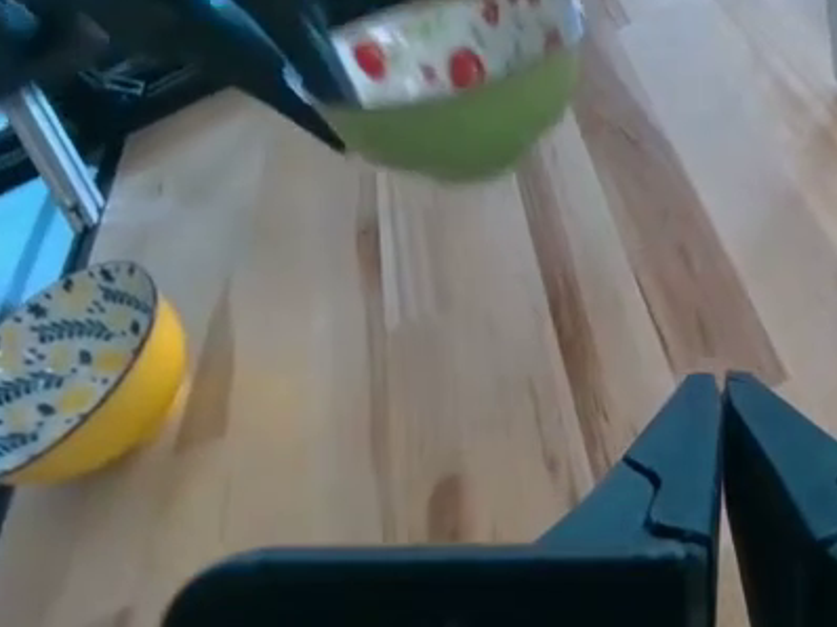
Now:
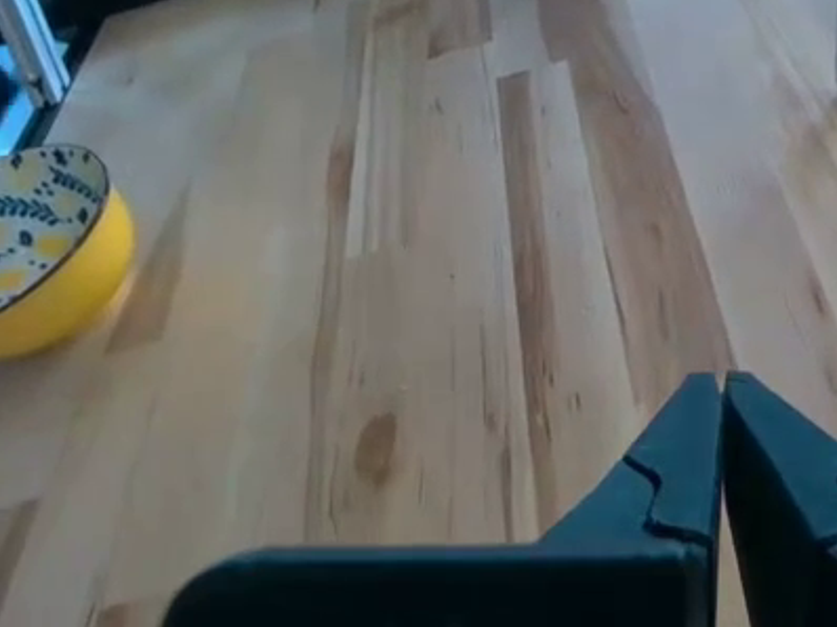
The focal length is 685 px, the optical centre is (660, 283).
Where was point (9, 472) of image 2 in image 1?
[102, 584]
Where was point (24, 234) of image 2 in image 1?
[83, 353]
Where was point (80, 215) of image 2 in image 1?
[133, 327]
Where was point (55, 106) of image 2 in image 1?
[93, 227]
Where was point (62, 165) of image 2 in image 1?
[109, 282]
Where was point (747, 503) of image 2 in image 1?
on the gripper
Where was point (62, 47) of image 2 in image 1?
[92, 171]
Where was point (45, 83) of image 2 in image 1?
[81, 207]
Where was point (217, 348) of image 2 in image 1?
[278, 435]
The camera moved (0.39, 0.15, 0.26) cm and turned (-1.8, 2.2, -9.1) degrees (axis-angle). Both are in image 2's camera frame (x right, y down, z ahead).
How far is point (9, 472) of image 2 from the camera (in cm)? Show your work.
Match in image 1: (102, 584)
Lens distortion: too large to triangulate
Estimated depth ≈ 30.5 cm
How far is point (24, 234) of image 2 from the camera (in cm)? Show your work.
Match in image 1: (83, 353)
Lens distortion: too large to triangulate
Estimated depth ≈ 36.5 cm
